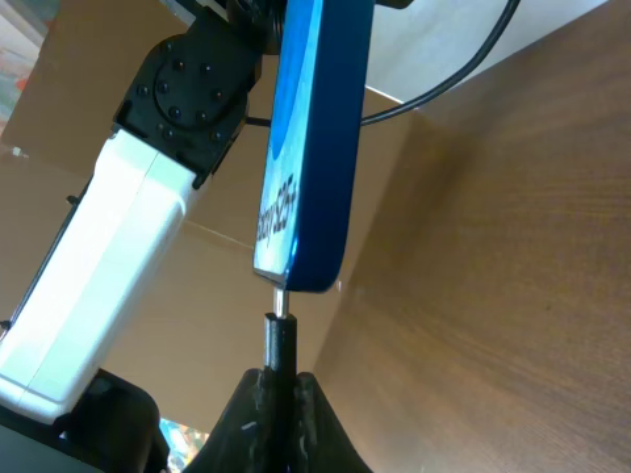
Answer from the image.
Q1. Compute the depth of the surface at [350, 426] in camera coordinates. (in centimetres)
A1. 66.3

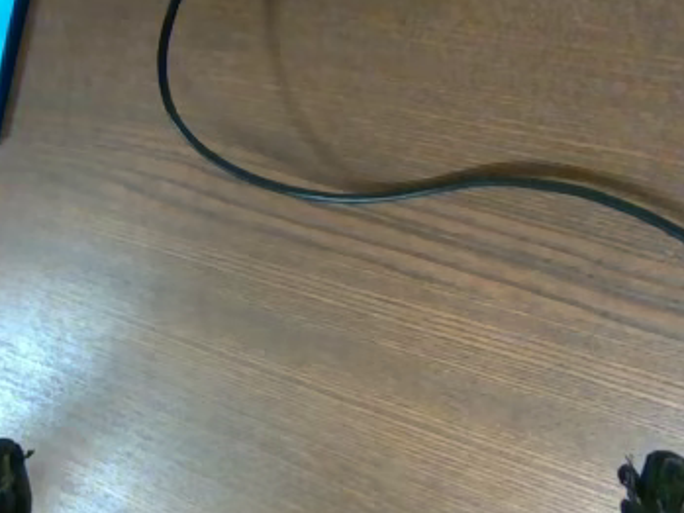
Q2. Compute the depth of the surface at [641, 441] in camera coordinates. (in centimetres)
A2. 26.4

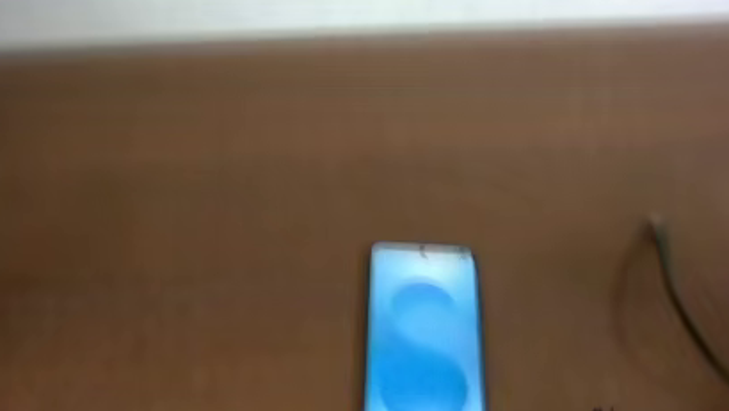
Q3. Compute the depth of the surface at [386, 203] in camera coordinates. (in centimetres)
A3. 45.4

